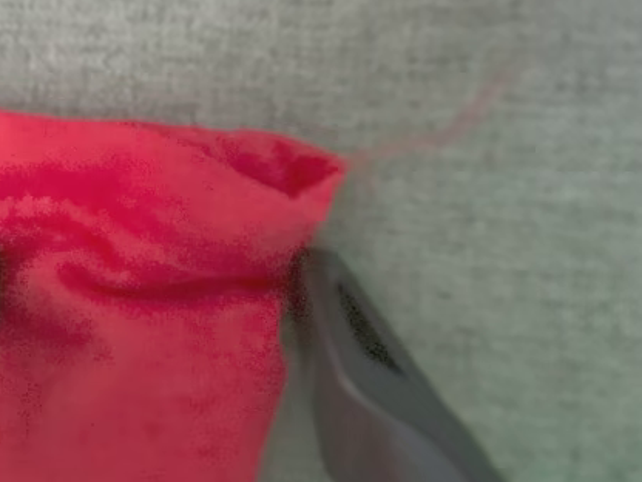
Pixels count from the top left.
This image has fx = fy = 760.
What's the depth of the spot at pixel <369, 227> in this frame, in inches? ~4.3 in
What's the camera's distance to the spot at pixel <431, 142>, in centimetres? ~11.5 cm
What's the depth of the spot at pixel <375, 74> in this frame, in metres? ~0.116 m
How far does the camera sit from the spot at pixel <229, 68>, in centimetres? ~11.5 cm
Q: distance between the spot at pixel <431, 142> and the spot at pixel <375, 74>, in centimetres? ~1.3 cm
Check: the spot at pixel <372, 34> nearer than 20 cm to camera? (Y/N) Y
